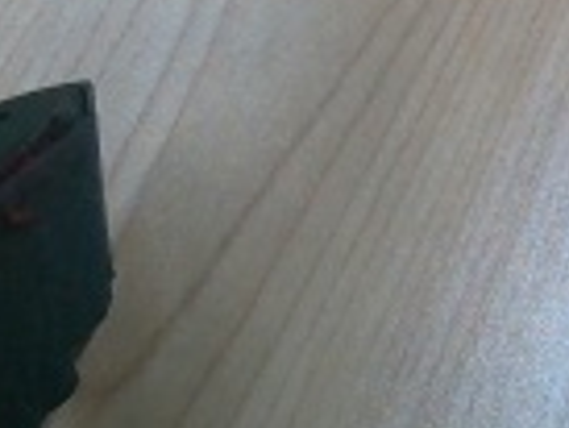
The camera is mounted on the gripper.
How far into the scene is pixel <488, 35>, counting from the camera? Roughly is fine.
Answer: Estimated at 11 cm.
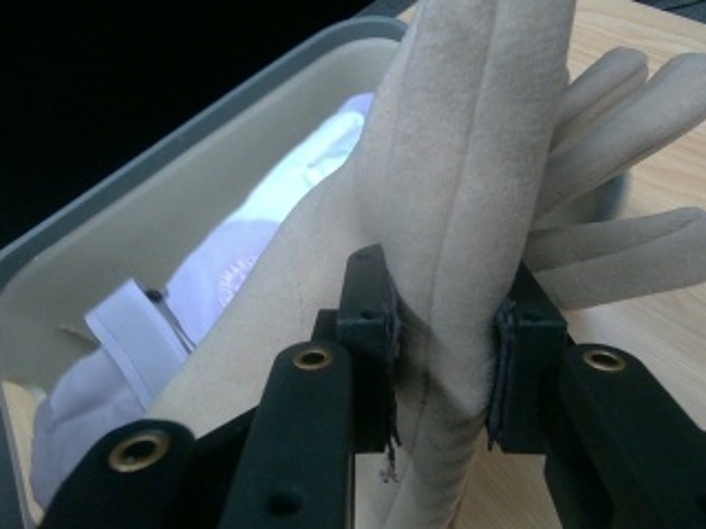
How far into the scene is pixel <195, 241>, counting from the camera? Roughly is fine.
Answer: Estimated at 30 cm.
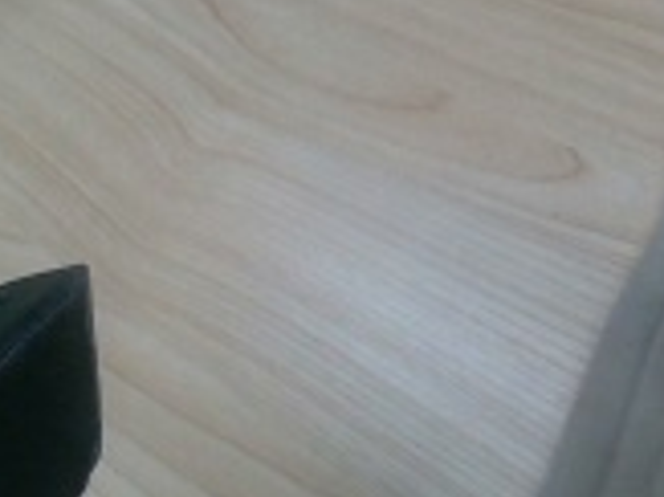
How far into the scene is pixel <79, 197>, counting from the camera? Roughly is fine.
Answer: Estimated at 24 cm.
